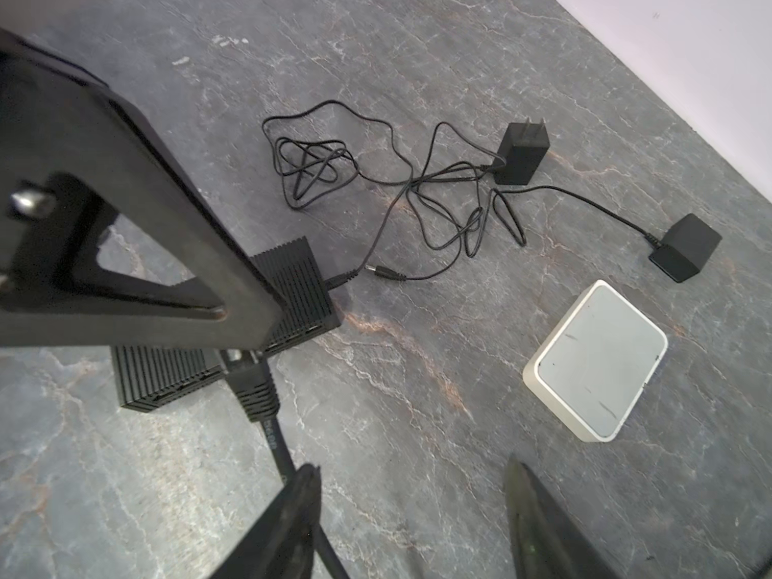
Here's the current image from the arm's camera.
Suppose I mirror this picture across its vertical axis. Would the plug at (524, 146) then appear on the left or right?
left

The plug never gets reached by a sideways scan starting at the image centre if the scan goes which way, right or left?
left

